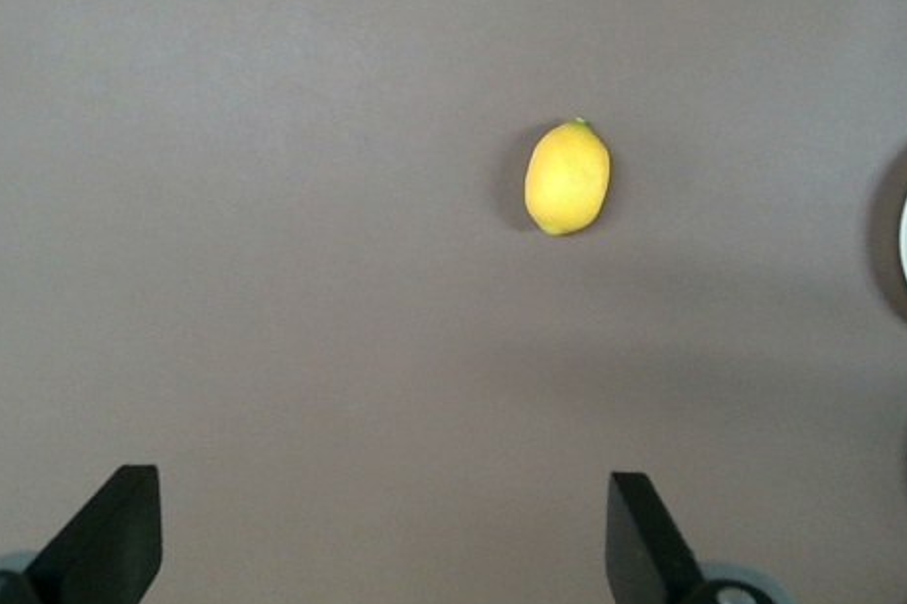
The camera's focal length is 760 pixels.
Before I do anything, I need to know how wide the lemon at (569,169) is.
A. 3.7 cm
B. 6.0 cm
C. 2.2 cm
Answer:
B
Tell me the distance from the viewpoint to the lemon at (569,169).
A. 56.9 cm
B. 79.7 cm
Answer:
A
